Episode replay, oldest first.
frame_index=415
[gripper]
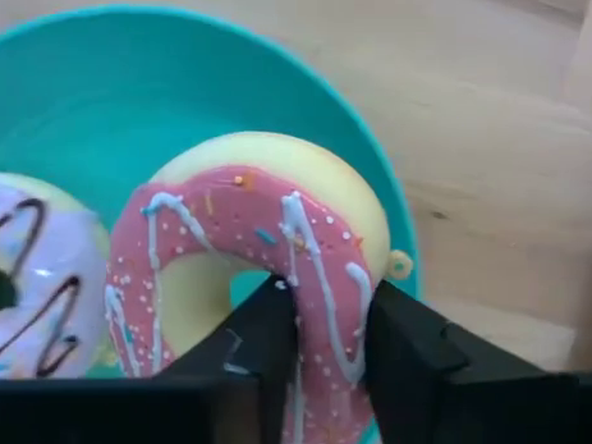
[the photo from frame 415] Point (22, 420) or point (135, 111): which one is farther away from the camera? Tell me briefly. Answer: Probably point (135, 111).
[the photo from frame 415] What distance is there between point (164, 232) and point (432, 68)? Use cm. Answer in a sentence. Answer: That's roughly 12.2 centimetres.
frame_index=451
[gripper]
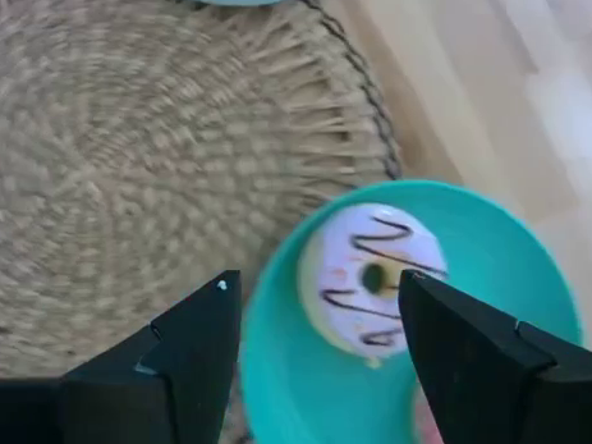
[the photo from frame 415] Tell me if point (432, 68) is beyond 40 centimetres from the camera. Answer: nope
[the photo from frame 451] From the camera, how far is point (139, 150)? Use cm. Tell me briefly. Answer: Looks like 25.6 centimetres.
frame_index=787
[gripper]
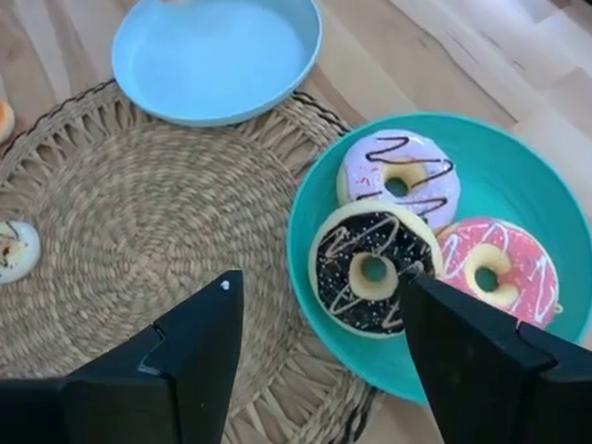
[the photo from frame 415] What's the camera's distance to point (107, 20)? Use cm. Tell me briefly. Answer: Roughly 13.4 centimetres from the viewpoint.
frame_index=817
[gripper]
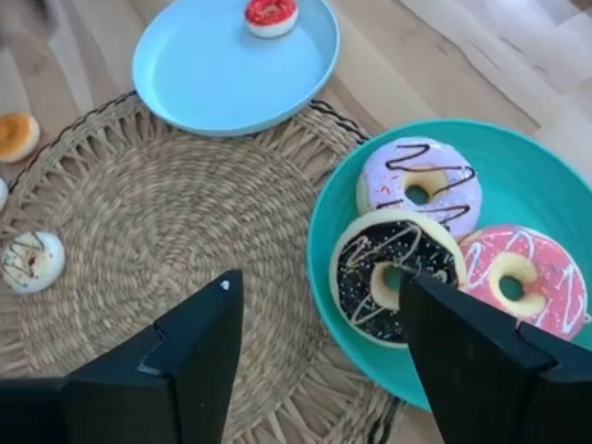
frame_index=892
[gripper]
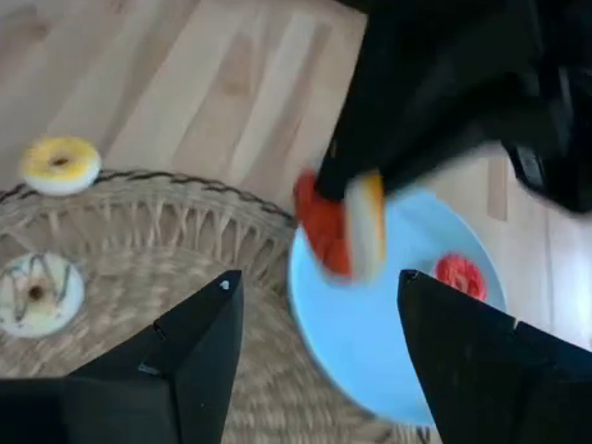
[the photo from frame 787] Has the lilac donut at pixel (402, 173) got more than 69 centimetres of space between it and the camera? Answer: nope
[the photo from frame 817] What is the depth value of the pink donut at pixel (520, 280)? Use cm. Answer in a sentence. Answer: The pink donut at pixel (520, 280) sits about 26.3 centimetres away.
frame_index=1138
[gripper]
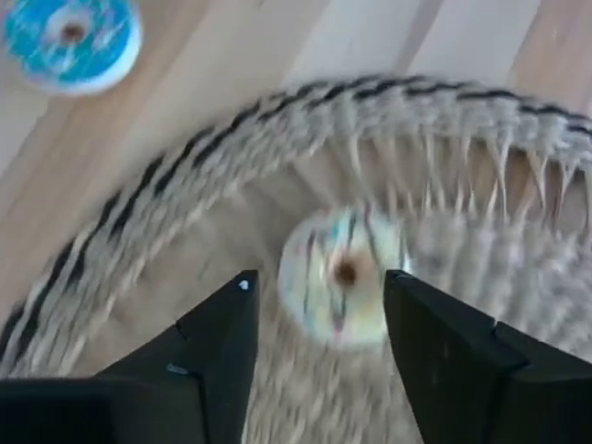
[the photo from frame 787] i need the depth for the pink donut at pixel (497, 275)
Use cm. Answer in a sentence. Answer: The pink donut at pixel (497, 275) sits about 26.7 centimetres away.
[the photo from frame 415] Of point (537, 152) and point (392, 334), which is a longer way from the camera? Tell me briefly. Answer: point (537, 152)
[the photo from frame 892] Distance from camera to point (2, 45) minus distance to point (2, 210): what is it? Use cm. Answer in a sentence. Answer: Point (2, 45) sits 5.2 centimetres further back.
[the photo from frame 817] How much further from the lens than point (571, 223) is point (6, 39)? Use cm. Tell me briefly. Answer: About 16.2 centimetres further away.
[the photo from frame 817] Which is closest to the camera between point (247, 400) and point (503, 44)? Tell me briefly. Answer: Looks like point (247, 400).
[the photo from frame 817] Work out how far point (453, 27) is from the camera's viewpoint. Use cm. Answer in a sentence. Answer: The depth is 37.0 centimetres.
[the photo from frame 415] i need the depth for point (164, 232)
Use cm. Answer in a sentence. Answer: Point (164, 232) sits about 9.7 centimetres away.
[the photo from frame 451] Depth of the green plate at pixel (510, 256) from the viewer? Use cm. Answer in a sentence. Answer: It's roughly 24.9 centimetres from the lens.
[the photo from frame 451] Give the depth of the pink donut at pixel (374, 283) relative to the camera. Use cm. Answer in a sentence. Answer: Its depth is about 21.8 centimetres.
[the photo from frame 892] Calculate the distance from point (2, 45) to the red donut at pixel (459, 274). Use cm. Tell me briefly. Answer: approx 40.1 centimetres
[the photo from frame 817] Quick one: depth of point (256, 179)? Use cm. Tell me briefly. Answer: 33.5 centimetres, roughly.
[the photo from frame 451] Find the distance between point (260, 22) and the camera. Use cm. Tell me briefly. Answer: Looks like 27.7 centimetres.
